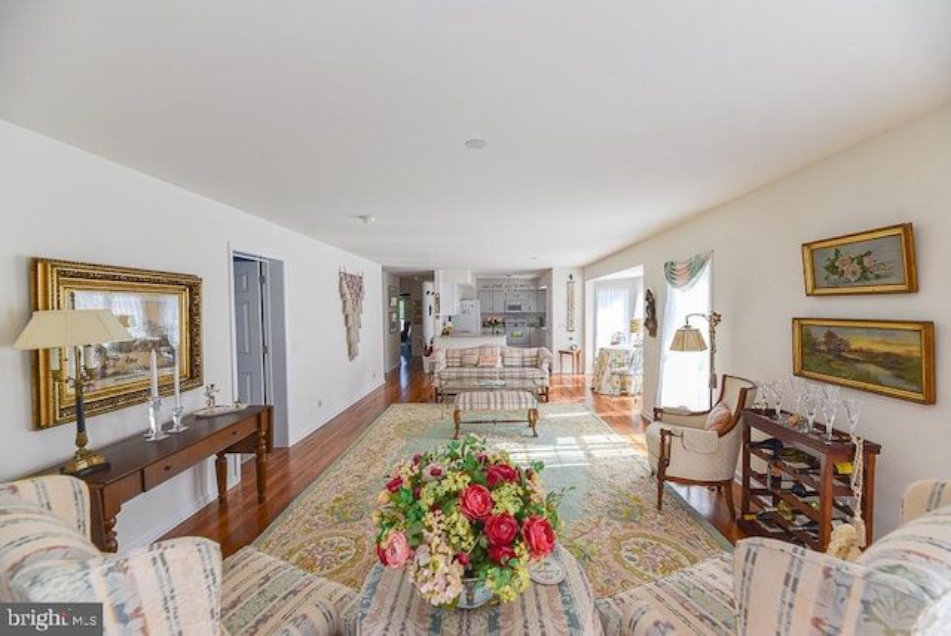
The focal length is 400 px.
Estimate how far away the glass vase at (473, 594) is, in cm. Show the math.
Endpoints: (460, 595), (494, 595)
Real size ≈ 11.6 cm
Apparent size = 494 − 460 = 34 px
Distance from the camera = focal length × real size ÷ apparent size = 400 × 11.6 ÷ 34 = 136.5 cm
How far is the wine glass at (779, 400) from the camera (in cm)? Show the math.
Endpoints: (778, 380), (778, 419)
Real size ≈ 25.7 cm
Apparent size = 419 − 380 = 39 px
Distance from the camera = focal length × real size ÷ apparent size = 400 × 25.7 ÷ 39 = 263.6 cm
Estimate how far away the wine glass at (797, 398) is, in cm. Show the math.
Endpoints: (796, 377), (800, 416)
Real size ≈ 25.2 cm
Apparent size = √((800 − 796)² + (416 − 377)²) = 39 px
Distance from the camera = focal length × real size ÷ apparent size = 400 × 25.2 ÷ 39 = 258.5 cm
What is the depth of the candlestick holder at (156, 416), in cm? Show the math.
Endpoints: (150, 397), (156, 440)
Real size ≈ 27.5 cm
Apparent size = √((156 − 150)² + (440 − 397)²) = 43 px
Distance from the camera = focal length × real size ÷ apparent size = 400 × 27.5 ÷ 43 = 255.8 cm
